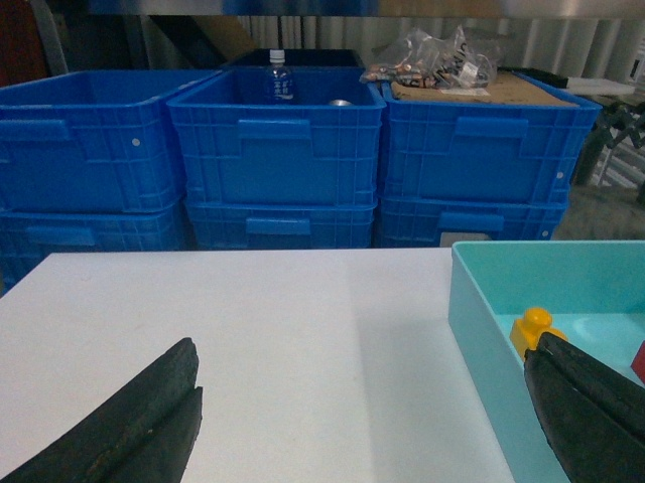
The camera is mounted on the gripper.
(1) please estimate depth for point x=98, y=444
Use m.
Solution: Around 0.068 m.
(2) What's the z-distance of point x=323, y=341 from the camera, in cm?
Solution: Approximately 45.5 cm.
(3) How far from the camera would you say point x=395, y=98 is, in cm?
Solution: 63.6 cm or so.
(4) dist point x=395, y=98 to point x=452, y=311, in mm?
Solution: Roughly 357 mm in a straight line.
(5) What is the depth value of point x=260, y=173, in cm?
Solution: It's 62.2 cm away.
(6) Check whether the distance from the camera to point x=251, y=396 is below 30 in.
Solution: Yes
